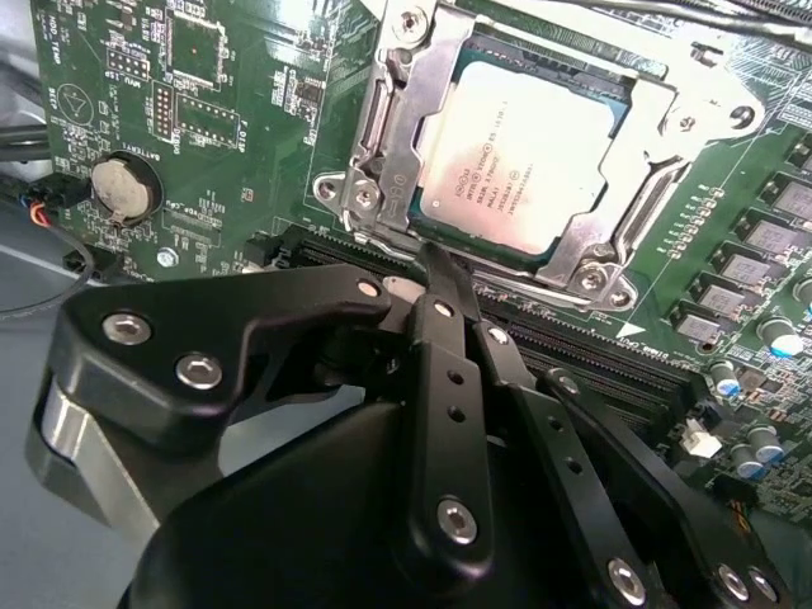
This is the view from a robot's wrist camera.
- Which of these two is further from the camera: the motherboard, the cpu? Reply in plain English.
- I think the motherboard.
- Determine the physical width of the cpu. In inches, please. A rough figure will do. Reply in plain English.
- roughly 2 in
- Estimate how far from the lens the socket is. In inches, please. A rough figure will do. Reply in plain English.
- I'd estimate 5 in.
